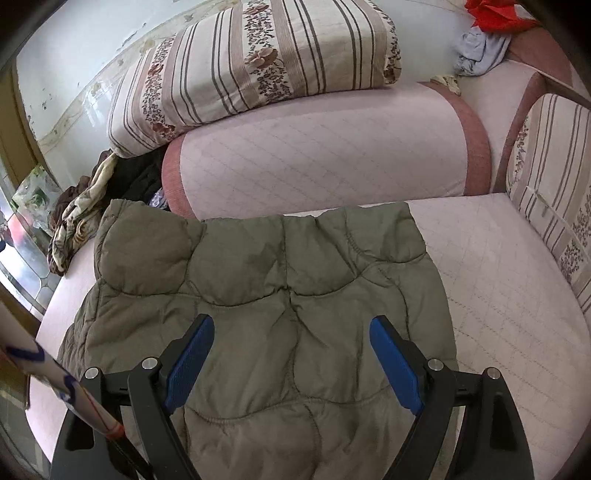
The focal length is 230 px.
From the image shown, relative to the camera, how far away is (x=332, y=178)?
41.7cm

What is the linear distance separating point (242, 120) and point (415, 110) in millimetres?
363

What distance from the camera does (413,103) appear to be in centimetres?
34.5

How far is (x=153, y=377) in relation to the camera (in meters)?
0.060

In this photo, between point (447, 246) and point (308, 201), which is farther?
point (308, 201)

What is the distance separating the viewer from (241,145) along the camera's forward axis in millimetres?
412

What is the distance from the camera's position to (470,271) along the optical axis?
26.6cm

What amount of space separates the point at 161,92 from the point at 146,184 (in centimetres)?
29.2

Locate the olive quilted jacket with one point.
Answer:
[280, 288]

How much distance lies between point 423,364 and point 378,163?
402 millimetres

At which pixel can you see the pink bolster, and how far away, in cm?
[325, 147], 38.9 cm

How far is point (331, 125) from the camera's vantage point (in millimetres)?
375

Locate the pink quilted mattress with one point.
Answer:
[498,280]

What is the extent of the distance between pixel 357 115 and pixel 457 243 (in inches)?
11.74

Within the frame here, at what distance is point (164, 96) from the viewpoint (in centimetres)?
35.7

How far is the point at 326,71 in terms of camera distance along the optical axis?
0.328 meters

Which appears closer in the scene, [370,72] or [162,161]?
[370,72]

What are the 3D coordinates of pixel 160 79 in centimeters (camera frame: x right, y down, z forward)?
(-31.4, -41.4, 34.8)

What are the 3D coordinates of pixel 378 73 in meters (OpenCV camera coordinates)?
(0.172, -0.362, 0.324)

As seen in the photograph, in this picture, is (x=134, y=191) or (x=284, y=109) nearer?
(x=284, y=109)
